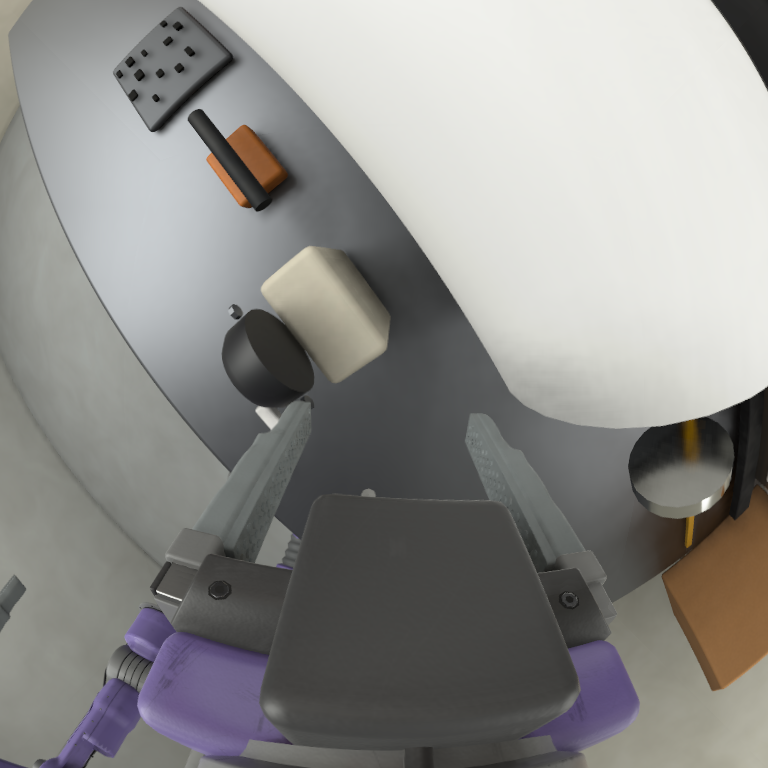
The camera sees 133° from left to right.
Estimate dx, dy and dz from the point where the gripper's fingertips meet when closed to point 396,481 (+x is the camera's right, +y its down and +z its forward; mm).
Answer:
(11, 91, 199)

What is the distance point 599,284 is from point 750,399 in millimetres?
504

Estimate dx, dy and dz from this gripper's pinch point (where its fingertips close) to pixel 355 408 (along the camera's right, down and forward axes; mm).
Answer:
(-32, 5, 166)

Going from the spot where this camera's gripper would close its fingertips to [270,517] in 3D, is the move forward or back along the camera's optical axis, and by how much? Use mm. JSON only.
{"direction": "back", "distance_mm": 66}

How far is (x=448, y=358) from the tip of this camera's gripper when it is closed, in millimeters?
161

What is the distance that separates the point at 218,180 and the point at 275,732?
0.364 metres

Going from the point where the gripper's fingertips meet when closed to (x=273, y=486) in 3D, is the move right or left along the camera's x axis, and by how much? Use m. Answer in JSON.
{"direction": "left", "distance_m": 0.041}

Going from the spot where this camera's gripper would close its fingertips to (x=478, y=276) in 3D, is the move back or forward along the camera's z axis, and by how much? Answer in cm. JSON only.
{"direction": "back", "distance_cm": 4.3}

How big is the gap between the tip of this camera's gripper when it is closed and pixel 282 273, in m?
0.107

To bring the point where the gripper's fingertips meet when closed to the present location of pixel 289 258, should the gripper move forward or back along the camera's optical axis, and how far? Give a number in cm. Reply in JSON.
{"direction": "forward", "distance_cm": 11.3}

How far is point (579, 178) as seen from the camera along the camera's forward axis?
2.70 inches

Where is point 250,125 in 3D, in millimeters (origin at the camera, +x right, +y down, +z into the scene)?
(-127, -247, 230)

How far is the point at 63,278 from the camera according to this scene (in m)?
1.023

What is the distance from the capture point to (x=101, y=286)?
0.951ft

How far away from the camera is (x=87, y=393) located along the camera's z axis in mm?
1247

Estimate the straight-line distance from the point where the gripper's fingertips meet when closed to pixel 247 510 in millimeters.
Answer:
94

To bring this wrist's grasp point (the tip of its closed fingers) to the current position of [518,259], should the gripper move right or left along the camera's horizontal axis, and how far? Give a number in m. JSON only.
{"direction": "right", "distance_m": 0.043}

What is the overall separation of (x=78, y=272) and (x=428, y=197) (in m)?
1.763

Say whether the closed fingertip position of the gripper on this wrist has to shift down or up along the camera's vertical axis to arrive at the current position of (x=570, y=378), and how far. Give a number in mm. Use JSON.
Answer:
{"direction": "up", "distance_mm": 22}

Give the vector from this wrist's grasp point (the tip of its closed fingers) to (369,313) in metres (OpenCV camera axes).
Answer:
(-0.012, -0.064, 0.037)
